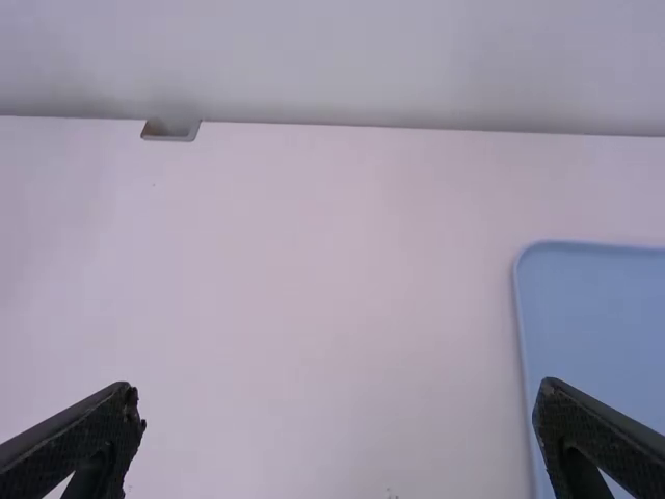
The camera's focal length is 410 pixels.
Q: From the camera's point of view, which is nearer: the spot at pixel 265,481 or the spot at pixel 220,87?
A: The spot at pixel 265,481
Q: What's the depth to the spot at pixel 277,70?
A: 42.0cm
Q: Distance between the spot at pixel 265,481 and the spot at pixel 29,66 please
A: 49.6cm
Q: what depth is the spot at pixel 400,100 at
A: 43.6cm
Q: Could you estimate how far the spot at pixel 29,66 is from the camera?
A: 44.7cm
